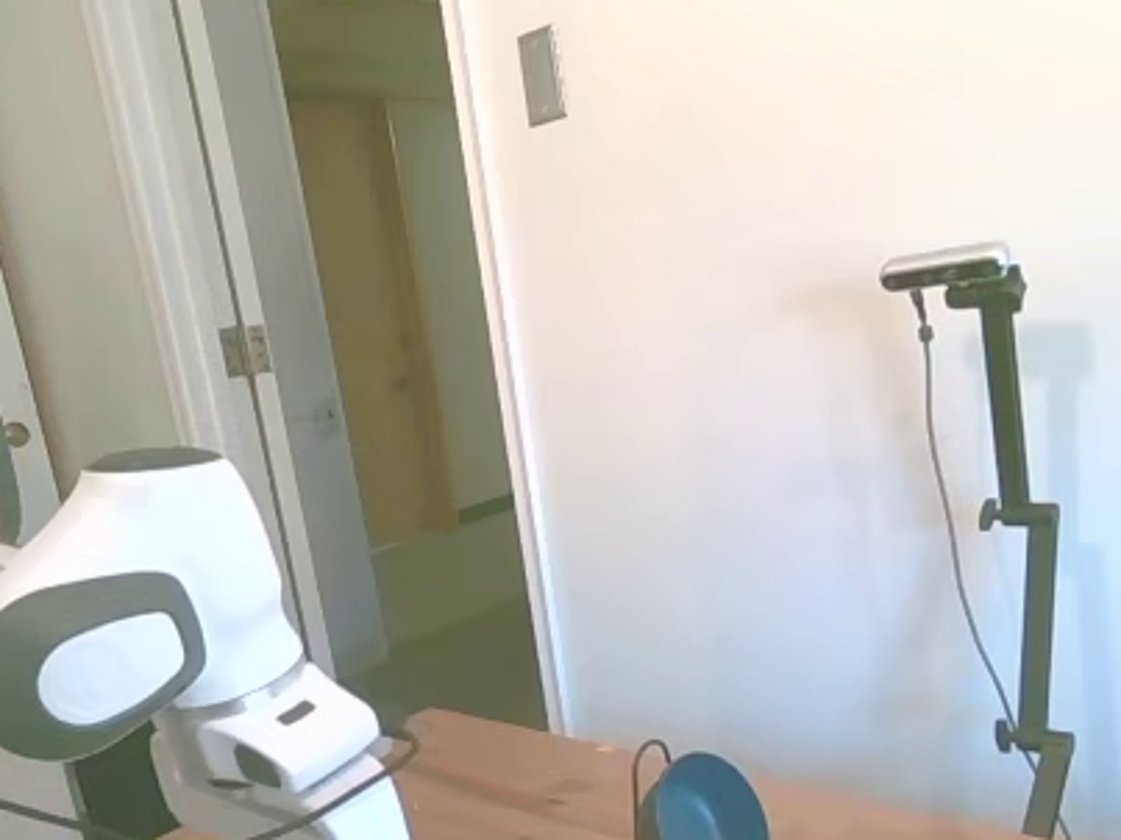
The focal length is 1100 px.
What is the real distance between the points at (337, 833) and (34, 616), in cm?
18.6
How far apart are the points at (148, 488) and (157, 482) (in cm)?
0.5
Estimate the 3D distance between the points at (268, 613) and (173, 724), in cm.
8.0
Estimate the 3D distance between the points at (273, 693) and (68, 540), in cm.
13.4
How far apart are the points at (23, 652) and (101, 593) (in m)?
0.043
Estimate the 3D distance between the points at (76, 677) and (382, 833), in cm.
18.0
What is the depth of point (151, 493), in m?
0.546
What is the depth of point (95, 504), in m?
0.541
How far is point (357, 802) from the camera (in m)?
0.590
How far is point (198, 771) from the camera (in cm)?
60.9
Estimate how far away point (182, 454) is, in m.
0.565
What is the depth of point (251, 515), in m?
0.588
